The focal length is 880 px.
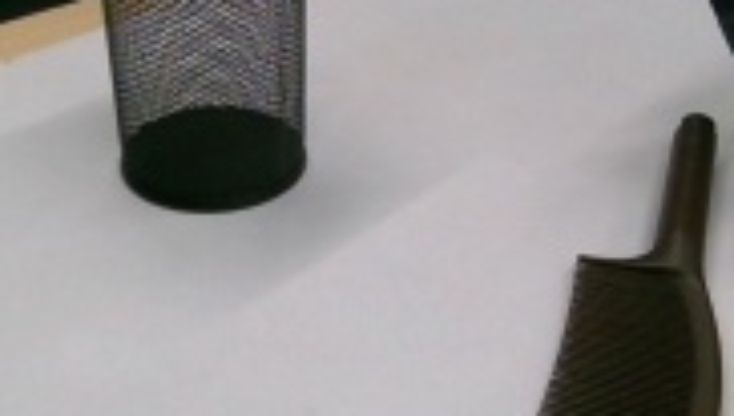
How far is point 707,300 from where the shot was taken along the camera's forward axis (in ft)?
1.036

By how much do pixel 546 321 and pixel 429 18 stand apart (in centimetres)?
28.1

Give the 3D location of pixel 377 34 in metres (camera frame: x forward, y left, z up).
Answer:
(0.523, -0.006, 0.104)

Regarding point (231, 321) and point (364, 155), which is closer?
point (231, 321)

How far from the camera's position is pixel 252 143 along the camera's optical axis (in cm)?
35.2

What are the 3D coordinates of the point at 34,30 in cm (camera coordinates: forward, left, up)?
(55.6, 21.5, 11.5)

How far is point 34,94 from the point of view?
17.40 inches

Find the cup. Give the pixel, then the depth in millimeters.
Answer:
(203, 58), 324 millimeters

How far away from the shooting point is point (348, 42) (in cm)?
51.0

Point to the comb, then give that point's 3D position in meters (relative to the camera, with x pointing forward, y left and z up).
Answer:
(643, 337), at (0.300, -0.093, -0.044)

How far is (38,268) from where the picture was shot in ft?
1.073

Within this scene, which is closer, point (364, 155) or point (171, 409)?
point (171, 409)

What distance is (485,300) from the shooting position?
322 mm

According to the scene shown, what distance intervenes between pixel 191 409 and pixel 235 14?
0.141 metres

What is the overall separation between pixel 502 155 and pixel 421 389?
157mm

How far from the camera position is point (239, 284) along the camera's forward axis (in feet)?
1.061

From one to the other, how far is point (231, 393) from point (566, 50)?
0.322 meters

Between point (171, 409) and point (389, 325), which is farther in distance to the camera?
point (389, 325)

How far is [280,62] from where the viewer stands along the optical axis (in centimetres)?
34.2
